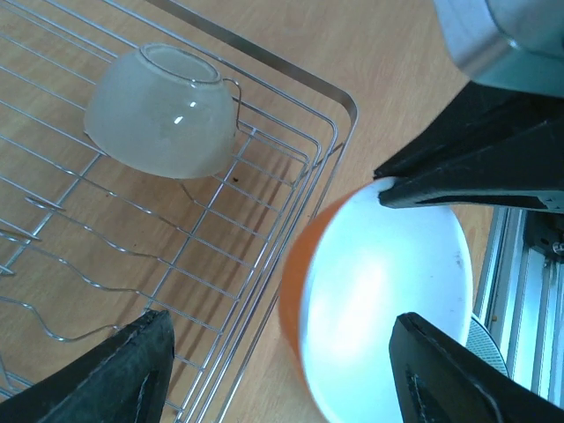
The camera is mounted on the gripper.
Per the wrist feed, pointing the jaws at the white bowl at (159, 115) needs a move up.
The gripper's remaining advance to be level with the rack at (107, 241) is 7.5 in.
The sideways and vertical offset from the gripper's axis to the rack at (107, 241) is 6.2 in to the left and 3.5 in down.
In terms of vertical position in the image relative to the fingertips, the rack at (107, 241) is further up.
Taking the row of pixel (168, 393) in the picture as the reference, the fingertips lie above it.
